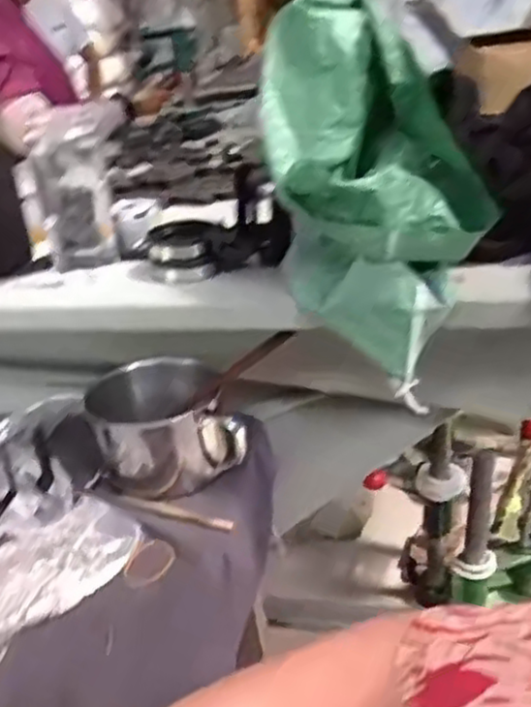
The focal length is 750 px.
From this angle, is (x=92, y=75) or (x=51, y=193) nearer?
(x=51, y=193)

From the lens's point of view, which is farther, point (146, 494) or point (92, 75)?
point (92, 75)

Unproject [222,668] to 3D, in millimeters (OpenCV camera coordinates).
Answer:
(-34, 251, 580)

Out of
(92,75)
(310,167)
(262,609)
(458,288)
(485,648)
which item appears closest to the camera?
(485,648)

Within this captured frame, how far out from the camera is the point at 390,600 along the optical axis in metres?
1.229

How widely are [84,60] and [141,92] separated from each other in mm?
589

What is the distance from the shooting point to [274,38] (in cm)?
60.7

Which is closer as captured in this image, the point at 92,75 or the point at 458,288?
the point at 458,288

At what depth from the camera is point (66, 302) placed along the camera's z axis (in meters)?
0.692

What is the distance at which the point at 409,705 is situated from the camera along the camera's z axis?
328 millimetres

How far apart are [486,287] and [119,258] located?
1.186ft

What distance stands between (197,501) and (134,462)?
76mm

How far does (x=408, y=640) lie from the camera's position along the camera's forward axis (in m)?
0.344

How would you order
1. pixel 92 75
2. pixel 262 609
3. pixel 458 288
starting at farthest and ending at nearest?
pixel 92 75 → pixel 262 609 → pixel 458 288

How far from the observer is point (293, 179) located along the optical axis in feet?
1.882

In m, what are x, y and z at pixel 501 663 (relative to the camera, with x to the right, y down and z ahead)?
(0.094, 0.124, 0.294)

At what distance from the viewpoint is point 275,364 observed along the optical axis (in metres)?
0.791

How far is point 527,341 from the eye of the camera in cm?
61.9

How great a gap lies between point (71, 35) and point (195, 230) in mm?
1619

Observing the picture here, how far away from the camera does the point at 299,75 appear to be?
608mm

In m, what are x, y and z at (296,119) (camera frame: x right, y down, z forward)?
(0.025, -0.188, 0.613)

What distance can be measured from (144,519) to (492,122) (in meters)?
0.451

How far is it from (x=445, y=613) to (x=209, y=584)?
1.021 feet
